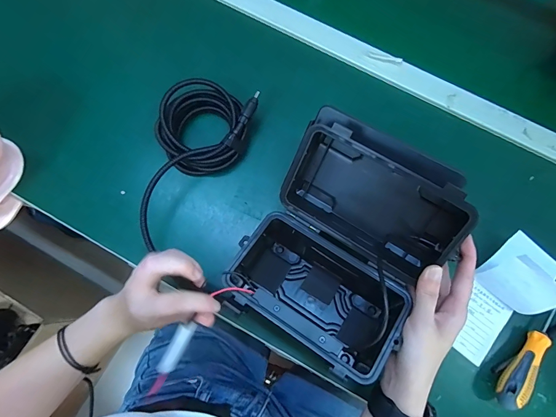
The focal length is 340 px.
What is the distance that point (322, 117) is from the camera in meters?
0.36

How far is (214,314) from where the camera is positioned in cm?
32.7

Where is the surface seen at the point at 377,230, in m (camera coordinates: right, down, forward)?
(0.108, 0.024, 0.367)

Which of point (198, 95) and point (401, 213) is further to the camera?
point (198, 95)

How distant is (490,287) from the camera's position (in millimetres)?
405

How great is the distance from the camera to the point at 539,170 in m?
0.46

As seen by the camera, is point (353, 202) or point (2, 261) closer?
point (353, 202)

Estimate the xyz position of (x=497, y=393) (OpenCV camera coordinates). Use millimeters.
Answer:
(250, 211, 383)

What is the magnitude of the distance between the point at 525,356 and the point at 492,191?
0.21 metres

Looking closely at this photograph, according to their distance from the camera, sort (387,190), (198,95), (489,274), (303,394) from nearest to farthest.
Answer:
(387,190) → (489,274) → (198,95) → (303,394)

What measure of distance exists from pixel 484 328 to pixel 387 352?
7.04 inches

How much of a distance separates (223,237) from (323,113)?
20.5 centimetres

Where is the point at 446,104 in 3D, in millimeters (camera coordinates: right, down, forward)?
(244, -150, 489)

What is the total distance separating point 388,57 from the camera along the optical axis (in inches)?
19.54

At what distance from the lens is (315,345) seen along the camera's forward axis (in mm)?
327

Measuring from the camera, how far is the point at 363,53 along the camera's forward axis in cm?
50.6

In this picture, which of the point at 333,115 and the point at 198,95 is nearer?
the point at 333,115

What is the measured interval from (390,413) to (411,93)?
41.2 centimetres

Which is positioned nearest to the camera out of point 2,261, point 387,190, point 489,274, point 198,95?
point 387,190

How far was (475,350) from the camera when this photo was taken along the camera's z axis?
1.341ft

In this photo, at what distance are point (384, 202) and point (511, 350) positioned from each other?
249 millimetres

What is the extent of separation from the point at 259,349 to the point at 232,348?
51mm

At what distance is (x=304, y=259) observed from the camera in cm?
43.0
